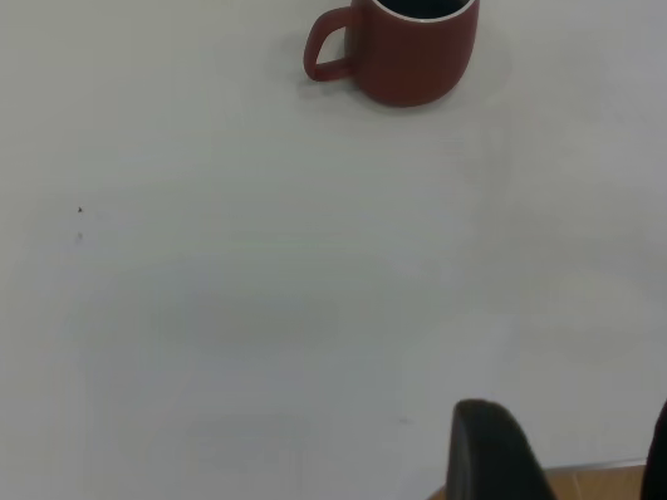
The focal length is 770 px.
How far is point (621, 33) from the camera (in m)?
0.62
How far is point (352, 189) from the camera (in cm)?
56.3
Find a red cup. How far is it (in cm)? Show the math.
Position in the image: (406, 62)
Endpoints: (309, 37), (474, 37)
Size in pixels = 474 - 309 = 165 px
Physical size ≈ 11.5 cm
Distance = focal length × physical size / size in pixels = 770 × 11.5 / 165 = 53.7 cm
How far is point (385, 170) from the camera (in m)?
0.57
